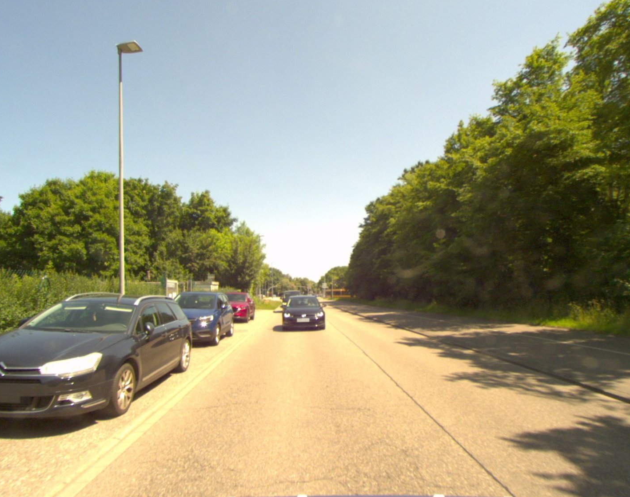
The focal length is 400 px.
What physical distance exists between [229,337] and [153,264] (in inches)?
1252

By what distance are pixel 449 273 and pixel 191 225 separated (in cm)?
3438

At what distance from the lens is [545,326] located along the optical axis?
49.7 ft

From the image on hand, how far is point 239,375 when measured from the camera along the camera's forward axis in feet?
26.2

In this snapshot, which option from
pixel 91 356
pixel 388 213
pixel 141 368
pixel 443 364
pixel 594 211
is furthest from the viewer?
pixel 388 213

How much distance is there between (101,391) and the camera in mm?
4326

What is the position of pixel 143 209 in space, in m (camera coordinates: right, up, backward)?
(-17.74, 3.86, -41.67)

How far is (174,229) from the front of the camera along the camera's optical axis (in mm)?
44790

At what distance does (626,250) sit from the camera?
17.7 metres

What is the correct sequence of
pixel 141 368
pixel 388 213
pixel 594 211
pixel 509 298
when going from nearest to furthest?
pixel 141 368 < pixel 594 211 < pixel 509 298 < pixel 388 213

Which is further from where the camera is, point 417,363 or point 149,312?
point 417,363

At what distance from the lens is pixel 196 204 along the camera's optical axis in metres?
48.9

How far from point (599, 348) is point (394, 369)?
600 centimetres

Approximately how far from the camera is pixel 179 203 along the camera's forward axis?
140ft

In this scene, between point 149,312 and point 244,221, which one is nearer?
point 149,312

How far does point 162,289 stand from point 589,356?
13.2 m

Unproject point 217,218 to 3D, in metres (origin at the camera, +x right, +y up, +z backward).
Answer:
(-11.66, 3.45, -48.06)

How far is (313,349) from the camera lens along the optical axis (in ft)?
36.8

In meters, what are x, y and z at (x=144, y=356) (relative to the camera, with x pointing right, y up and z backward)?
(-2.44, -1.54, -5.52)

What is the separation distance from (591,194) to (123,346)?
2046cm

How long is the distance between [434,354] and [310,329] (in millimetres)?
7914

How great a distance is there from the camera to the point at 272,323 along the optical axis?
73.0ft
